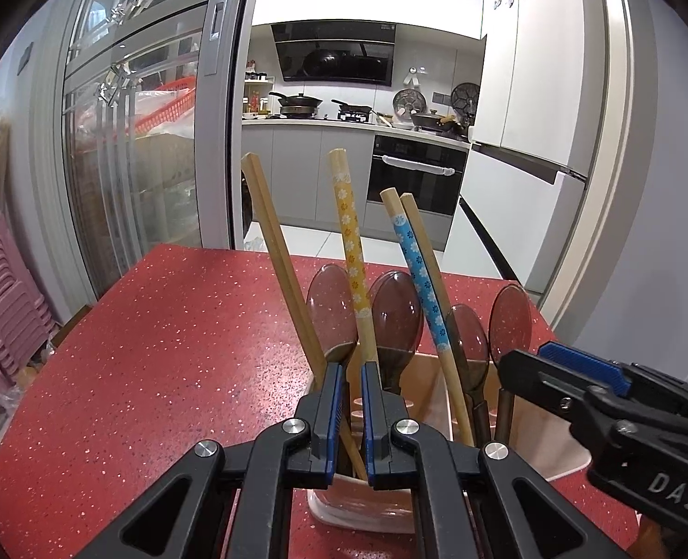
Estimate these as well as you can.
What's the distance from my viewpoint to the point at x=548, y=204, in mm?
Its depth is about 463mm.

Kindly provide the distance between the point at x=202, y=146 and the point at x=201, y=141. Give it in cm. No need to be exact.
Straight line: 1cm.

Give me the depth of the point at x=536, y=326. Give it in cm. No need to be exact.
It's roughly 39cm from the lens.

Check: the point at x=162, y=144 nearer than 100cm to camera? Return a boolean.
True

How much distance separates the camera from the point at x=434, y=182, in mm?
It's 1703mm away.

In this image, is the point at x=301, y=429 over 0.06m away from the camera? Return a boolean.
True

